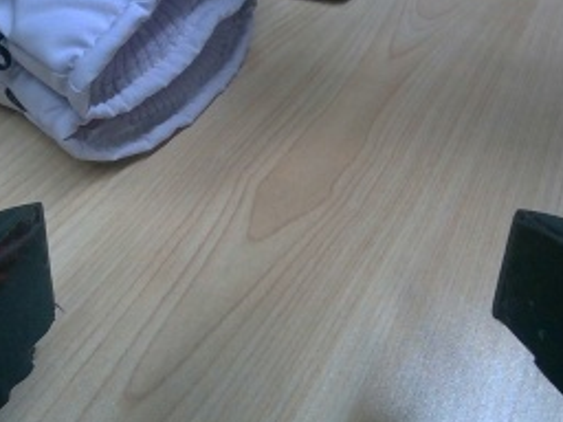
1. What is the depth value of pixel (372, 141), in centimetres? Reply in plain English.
Measured from the camera, pixel (372, 141) is 18.7 cm away.
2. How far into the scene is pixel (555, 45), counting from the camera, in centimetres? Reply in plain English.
The depth of pixel (555, 45) is 24.8 cm.
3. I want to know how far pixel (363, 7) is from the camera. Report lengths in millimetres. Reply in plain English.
Pixel (363, 7) appears at a camera distance of 259 mm.
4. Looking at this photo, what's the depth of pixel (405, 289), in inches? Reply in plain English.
The camera is separated from pixel (405, 289) by 5.7 in.
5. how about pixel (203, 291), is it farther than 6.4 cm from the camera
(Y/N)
Y
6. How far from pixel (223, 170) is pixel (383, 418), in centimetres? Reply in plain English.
Straight-line distance, pixel (383, 418) to pixel (223, 170): 9.4 cm.
